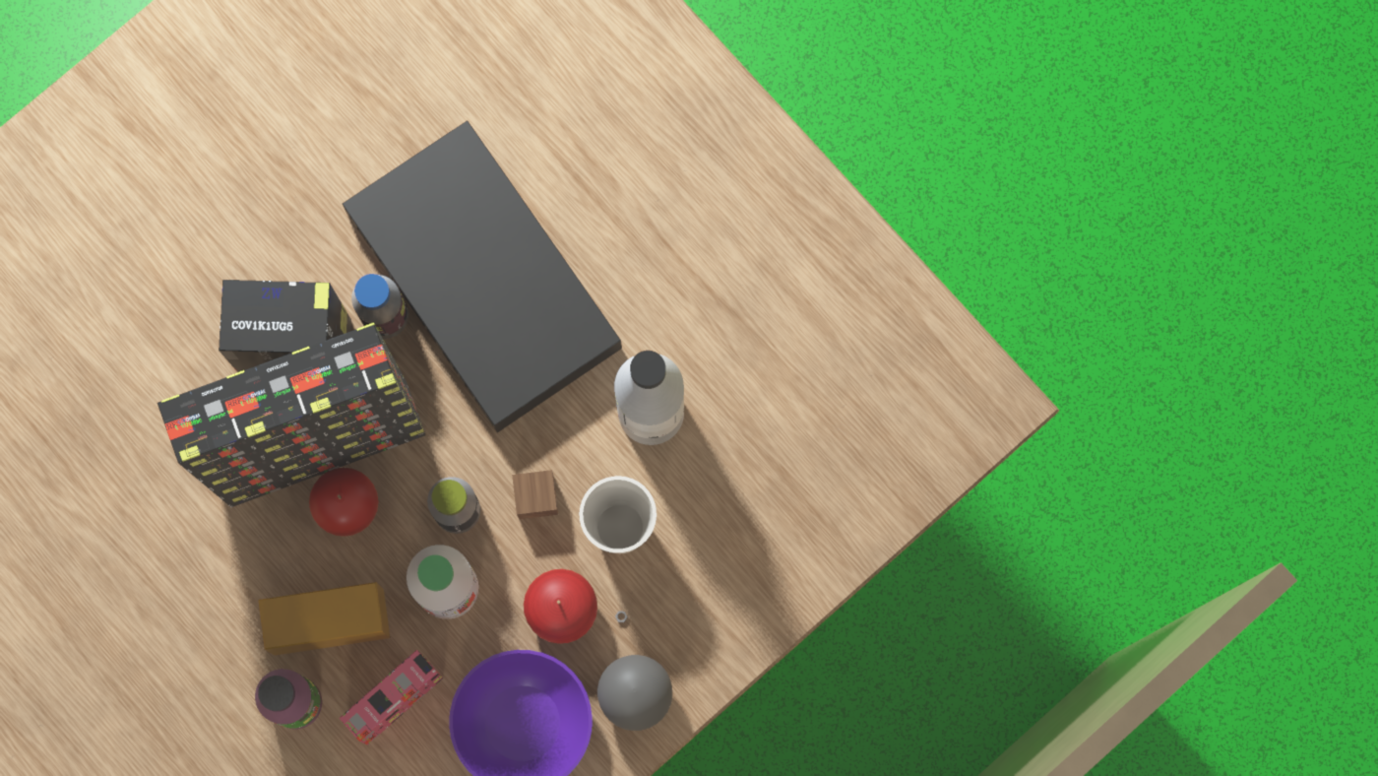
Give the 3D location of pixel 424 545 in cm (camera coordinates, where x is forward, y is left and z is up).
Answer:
(264.1, 23.8, -14.2)

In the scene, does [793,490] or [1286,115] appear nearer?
[793,490]

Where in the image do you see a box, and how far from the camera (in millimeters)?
(292, 417), 2375 millimeters

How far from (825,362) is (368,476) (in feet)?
1.402

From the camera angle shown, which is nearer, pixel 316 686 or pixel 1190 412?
pixel 316 686

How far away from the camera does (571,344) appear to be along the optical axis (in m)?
2.628

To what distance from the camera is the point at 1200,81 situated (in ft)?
11.627

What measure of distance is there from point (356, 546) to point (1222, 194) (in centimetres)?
134.2

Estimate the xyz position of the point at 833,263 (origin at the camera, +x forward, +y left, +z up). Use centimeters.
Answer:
(268.5, -13.2, 11.4)

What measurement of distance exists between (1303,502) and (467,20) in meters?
1.279

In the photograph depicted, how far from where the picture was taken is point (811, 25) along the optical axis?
11.665 feet

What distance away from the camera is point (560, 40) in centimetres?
272.0

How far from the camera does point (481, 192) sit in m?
2.651

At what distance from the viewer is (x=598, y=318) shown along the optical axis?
2632 mm

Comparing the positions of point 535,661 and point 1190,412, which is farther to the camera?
point 1190,412

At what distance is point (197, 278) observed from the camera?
8.799 feet

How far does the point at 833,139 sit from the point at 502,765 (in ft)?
3.867

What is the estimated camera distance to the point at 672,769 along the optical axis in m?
3.404
